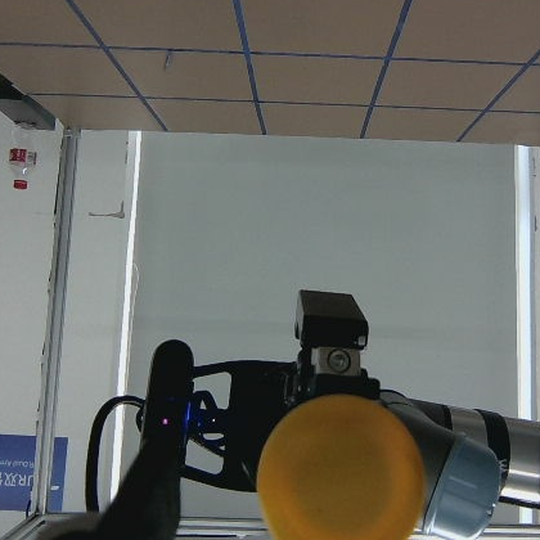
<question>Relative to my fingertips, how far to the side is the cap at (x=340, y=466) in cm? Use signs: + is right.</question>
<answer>-0.4</answer>
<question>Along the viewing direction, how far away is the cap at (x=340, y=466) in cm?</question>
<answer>16.3</answer>
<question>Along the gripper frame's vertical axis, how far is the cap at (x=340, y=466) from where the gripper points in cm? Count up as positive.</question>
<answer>-0.6</answer>
